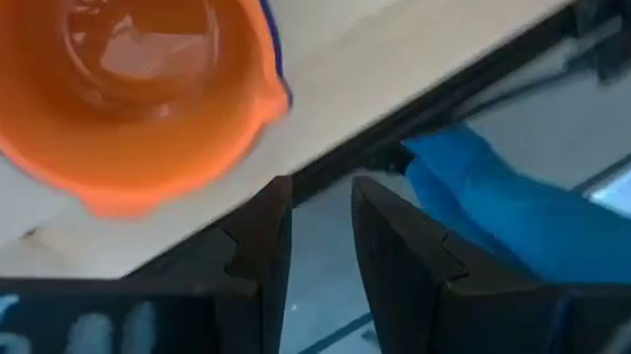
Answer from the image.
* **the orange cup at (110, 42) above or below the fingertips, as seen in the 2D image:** Above.
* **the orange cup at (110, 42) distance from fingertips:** 10.3 cm.
